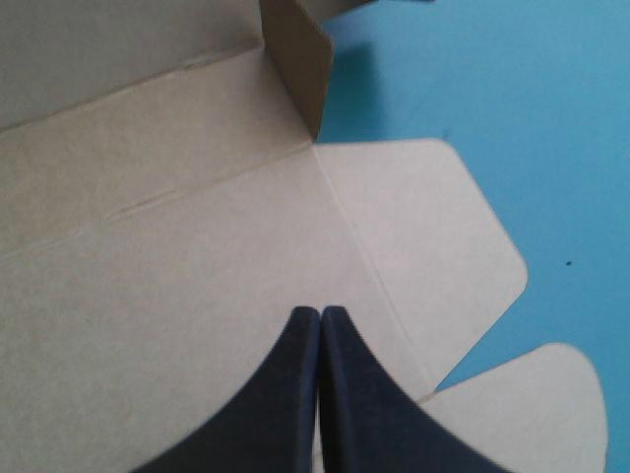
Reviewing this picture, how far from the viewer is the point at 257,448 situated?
0.06m

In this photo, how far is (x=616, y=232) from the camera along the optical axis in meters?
0.35

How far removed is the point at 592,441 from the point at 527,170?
0.18 m

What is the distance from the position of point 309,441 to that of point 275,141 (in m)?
0.32

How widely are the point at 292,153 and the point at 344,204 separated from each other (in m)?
0.06

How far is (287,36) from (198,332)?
213 millimetres

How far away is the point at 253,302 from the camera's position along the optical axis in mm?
311

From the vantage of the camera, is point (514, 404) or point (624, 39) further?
point (624, 39)

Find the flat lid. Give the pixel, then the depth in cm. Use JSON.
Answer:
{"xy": [166, 257], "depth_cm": 32.2}

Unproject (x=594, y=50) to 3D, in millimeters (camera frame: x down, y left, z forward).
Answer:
(-141, -242, 424)

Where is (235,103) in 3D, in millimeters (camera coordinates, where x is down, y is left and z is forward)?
(-86, 62, 383)

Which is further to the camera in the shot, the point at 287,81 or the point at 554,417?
the point at 287,81

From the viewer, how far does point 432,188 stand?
0.36 meters

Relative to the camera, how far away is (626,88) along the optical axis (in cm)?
40.8

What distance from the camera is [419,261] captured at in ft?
1.09

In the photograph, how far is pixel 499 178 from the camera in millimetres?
364

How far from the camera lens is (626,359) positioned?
31.2 centimetres
